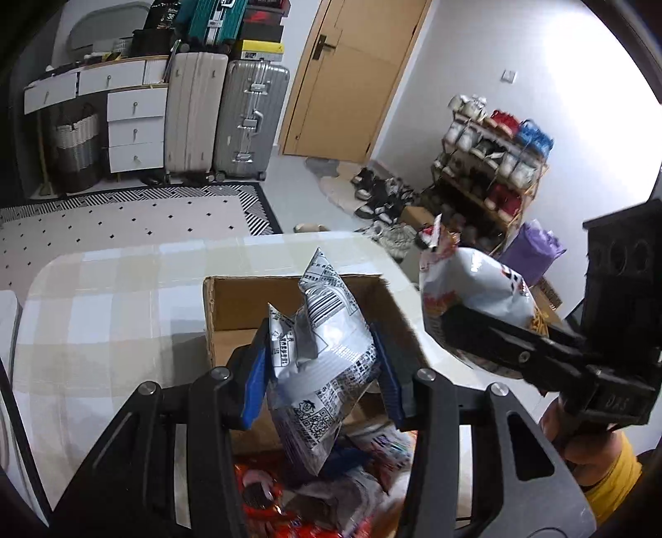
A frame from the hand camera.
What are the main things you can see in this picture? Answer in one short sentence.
There are snack bags, a cardboard box, a checked tablecloth, grippers, suitcases, a white desk with drawers, a door and a rack of shoes.
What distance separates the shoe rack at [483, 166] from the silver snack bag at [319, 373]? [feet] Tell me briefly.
It comes to 6.3 ft.
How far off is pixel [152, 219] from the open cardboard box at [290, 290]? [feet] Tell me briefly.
Close to 4.1 ft.
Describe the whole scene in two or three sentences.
A black gripper with blue pads holds a silver packet above a cardboard box on a table with a pale checked cover. On the right, a person in a yellow sleeve holds a second black gripper, next to another shiny bag. Behind the table are suitcases, a white desk, a closed door and many pairs of shoes.
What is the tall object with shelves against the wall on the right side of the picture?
A shoe rack
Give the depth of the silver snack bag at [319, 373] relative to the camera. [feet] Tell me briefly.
I'd estimate 0.3 ft.
